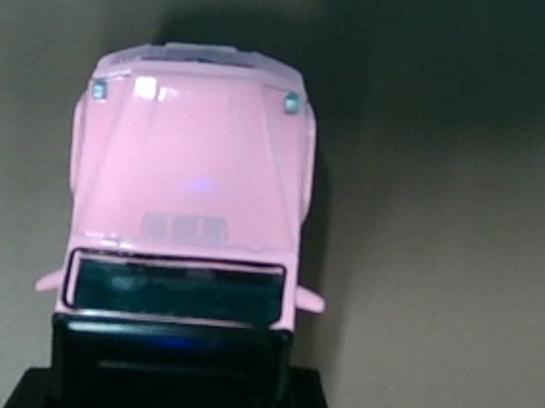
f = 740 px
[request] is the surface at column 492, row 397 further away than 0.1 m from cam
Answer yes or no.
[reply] Yes
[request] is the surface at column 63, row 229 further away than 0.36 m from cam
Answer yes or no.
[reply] No
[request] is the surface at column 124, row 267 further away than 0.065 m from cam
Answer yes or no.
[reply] Yes
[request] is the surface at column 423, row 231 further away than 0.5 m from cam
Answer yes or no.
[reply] No
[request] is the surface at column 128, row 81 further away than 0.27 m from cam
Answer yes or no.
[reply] No
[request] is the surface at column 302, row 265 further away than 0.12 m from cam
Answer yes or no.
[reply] Yes
